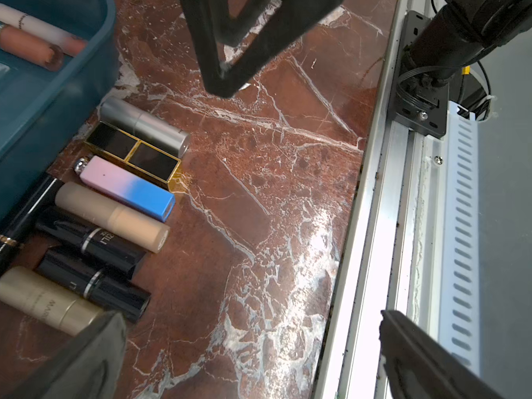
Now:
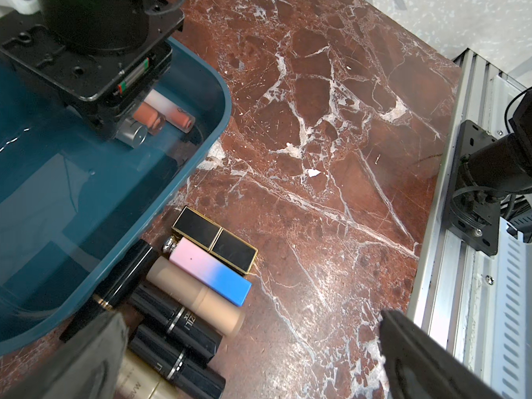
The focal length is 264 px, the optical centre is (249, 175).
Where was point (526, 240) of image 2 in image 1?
[478, 118]
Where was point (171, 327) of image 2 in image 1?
[84, 245]
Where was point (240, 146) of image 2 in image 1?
[157, 71]
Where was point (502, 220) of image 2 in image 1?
[452, 103]
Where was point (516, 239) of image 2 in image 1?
[467, 120]
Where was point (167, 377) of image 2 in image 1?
[83, 294]
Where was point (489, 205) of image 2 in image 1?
[435, 89]
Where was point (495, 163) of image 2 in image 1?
[434, 40]
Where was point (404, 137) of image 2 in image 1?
[343, 38]
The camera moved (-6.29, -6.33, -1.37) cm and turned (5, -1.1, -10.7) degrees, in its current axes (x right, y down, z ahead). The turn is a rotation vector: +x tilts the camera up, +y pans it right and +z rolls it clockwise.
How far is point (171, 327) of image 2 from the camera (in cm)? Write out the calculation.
In image 1: (84, 245)
Lens distortion: small, but non-square pixels can throw off triangulation
Depth by eye ~ 19.7 cm
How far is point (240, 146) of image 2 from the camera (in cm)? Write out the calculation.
In image 1: (157, 71)
Lens distortion: small, but non-square pixels can throw off triangulation
Depth by eye ~ 30.0 cm
